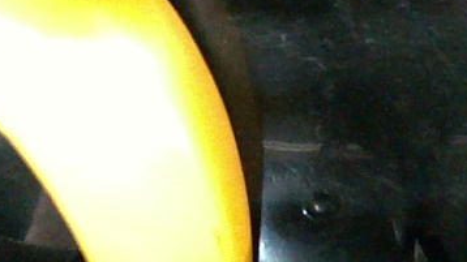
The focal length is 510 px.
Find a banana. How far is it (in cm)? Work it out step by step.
Location: (76, 119)
Edge pixels: (12, 145), (183, 23)
Size in pixels = sqrt((183 - 12)^2 + (145 - 23)^2) = 210 px
True size: about 4.0 cm
Depth = focal length * true size / size in pixels = 510 * 4.0 / 210 = 9.7 cm
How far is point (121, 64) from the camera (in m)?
0.091
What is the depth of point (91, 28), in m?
0.090
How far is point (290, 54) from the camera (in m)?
0.124
